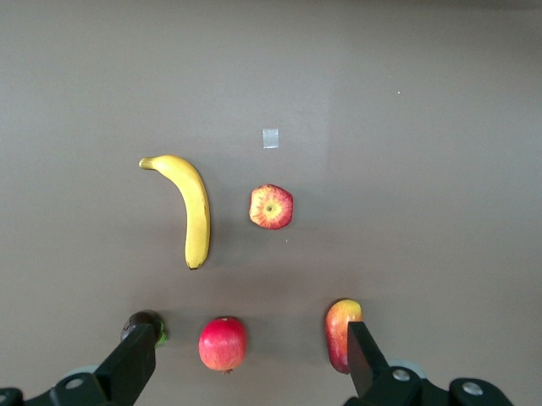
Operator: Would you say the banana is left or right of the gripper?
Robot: left
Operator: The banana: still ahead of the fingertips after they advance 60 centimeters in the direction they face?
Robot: nope
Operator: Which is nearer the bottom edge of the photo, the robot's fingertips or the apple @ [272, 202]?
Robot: the robot's fingertips
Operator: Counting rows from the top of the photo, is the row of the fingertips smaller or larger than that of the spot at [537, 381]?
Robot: smaller
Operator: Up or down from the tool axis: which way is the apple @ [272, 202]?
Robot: up
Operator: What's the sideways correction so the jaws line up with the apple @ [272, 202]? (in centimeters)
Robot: 0.8 to the right
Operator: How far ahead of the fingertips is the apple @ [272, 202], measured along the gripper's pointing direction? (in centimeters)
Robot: 31.7
